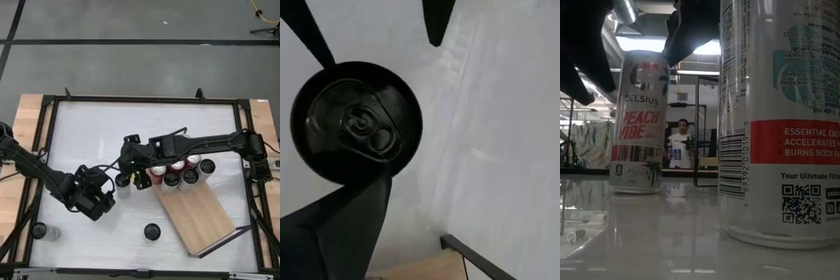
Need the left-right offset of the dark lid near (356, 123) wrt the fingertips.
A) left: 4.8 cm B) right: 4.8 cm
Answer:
A
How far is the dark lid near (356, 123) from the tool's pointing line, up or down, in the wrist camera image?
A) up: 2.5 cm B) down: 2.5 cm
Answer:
A
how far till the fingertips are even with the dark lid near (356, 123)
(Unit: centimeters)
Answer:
0.6 cm
